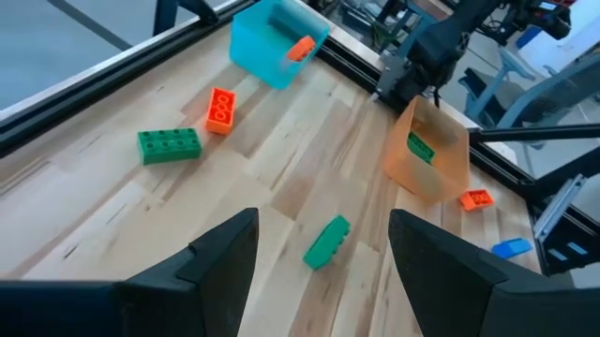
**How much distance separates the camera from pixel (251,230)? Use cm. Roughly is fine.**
Depth: 9 cm.

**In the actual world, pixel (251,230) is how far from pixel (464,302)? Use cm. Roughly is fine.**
6 cm or so.

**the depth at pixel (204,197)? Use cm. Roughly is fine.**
Close to 35 cm.

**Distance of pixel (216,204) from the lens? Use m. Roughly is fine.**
Estimated at 0.35 m.

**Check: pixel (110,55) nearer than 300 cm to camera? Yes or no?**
Yes

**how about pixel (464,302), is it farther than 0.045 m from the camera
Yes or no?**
Yes

